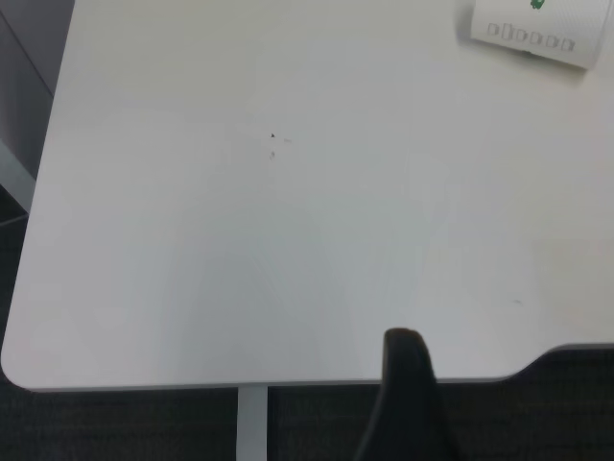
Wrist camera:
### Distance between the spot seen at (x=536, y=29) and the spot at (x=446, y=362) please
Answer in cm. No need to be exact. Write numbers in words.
Thirty-three centimetres.

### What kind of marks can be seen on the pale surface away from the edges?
There are a few tiny dark specks on it.

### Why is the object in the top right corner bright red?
It isn't red; the object in the top right corner is white with a small green mark.

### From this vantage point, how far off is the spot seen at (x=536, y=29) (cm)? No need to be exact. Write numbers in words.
Fifty-six centimetres.

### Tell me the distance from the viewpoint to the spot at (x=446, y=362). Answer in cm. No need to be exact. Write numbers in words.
Forty-eight centimetres.

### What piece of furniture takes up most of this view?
Table

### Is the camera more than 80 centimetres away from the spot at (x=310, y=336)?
No.

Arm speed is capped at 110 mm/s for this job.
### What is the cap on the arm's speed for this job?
110 mm/s

